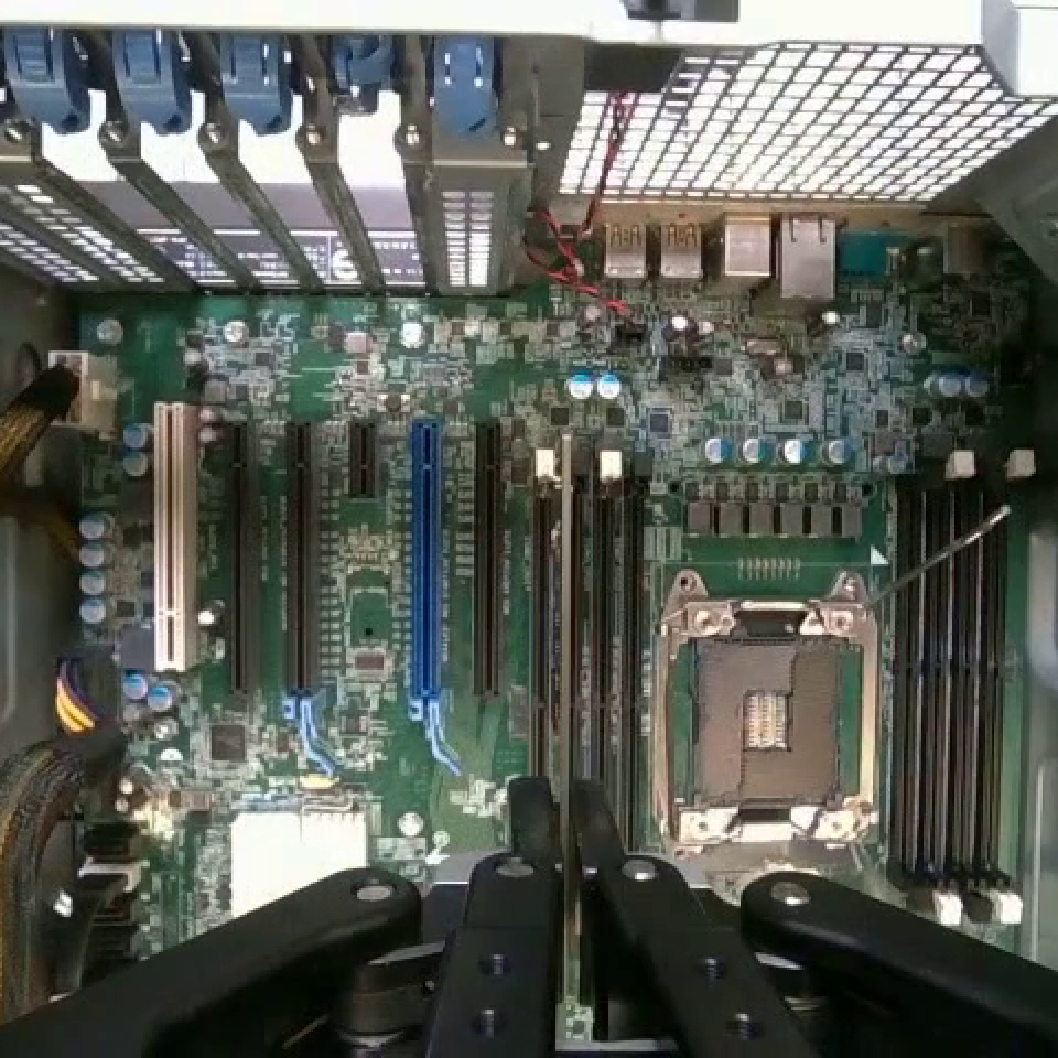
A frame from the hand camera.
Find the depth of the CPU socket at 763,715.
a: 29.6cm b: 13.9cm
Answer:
a
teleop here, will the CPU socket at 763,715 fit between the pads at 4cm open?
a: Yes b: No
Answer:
b
